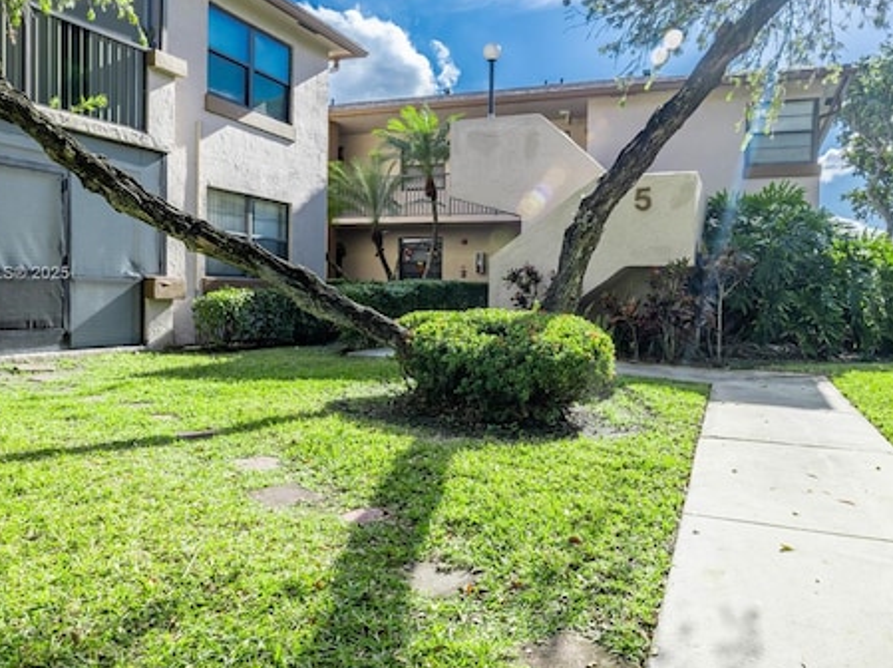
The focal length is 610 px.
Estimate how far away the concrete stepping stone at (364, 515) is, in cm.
318.0
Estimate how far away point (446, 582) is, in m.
2.553
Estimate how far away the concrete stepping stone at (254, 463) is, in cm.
400.8
